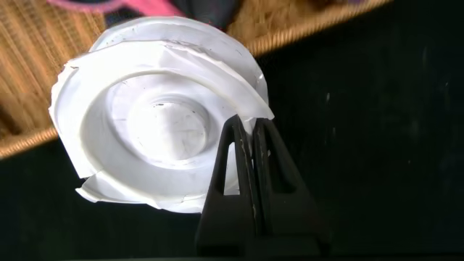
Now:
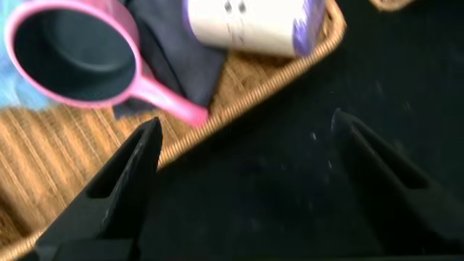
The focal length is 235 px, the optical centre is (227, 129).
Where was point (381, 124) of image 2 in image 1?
[404, 100]
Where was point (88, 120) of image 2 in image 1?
[76, 22]
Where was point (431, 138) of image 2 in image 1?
[449, 126]
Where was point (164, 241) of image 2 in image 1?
hidden
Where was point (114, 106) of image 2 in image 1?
[105, 13]
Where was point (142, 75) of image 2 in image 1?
out of view
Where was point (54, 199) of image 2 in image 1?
[41, 101]
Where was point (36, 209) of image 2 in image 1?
[23, 110]
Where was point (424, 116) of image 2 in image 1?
[455, 102]
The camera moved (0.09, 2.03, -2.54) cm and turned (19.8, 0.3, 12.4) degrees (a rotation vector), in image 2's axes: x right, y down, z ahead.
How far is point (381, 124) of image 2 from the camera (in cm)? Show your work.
Same point in image 1: (404, 100)
Lens distortion: small
Without the rotation = (404, 100) rotated by (-19.8, -0.3, -12.4) degrees = (399, 144)
Shift in y = 144 - 124 = 20 px
Pixels from centre = 144 - 129 = 15 px
Depth = (focal length · move down - pixels from centre · move ahead) / shift = (235 · 2.03 - 15 · (-2.54)) / 20 = (477.05 - (-38.1)) / 20 = 515.15 / 20 = 25.8 cm
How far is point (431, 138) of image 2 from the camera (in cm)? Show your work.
Same point in image 1: (449, 126)
Lens distortion: small
Without the rotation = (449, 126) rotated by (-19.8, -0.3, -12.4) degrees = (454, 159)
Shift in x = 454 - 431 = 23 px
Pixels from centre = 454 - 227 = 227 px
Depth = (focal length · move right - pixels from centre · move ahead) / shift = (235 · 0.09 - 227 · (-2.54)) / 23 = (21.15 - (-576.58)) / 23 = 597.73 / 23 = 26.0 cm
